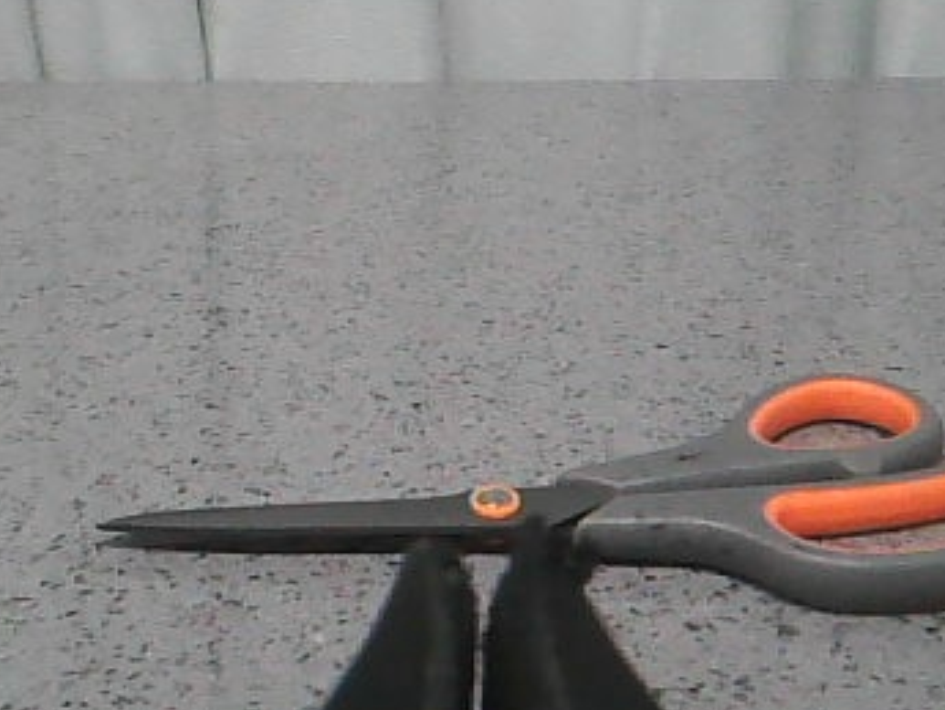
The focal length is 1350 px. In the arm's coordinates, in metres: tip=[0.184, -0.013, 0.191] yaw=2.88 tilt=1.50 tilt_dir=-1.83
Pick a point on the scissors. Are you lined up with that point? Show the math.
Scissors: pixel (702, 503)
Where the gripper would land if lowered vertically: below the image
Gap right in the image ≈ 0.049 m
Gap up in the image ≈ 0.142 m
Image right, in the arm's axes = (cos(yaw), sin(yaw)) = (cos(2.88), sin(2.88)) = (-0.966, 0.259)
Image up, in the arm's axes = (-sin(yaw), cos(yaw)) = (-0.259, -0.966)
Move = gap right · image right + gap up · image up = 0.049 · (-0.966, 0.259) + 0.142 · (-0.259, -0.966) = (-0.084, -0.124) m
Target = tip + move = (0.184, -0.013) + (-0.084, -0.124) = (0.100, -0.137) m
Distance to move = √((-0.084)² + (-0.124)²) = 0.150 m
Lined up (within 0.02 m)? 0.150 ≥ 0.02, so no
